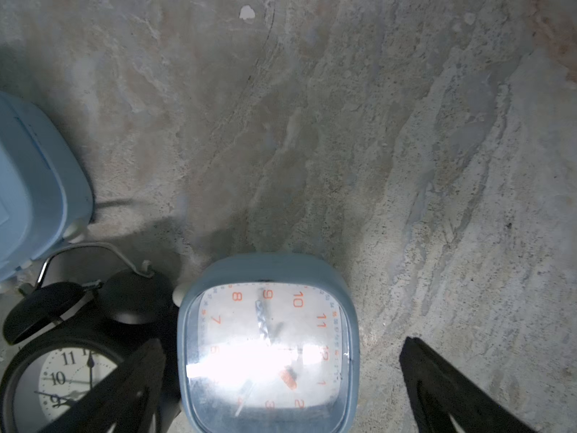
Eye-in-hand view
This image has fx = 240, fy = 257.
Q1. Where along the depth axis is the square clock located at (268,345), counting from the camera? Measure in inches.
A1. 5.0

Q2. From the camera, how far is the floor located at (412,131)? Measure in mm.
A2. 144

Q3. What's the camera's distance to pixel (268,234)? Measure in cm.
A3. 15.0

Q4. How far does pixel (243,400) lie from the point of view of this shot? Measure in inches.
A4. 5.1

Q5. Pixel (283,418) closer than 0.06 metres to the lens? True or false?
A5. False.

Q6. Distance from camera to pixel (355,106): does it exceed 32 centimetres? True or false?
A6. False.

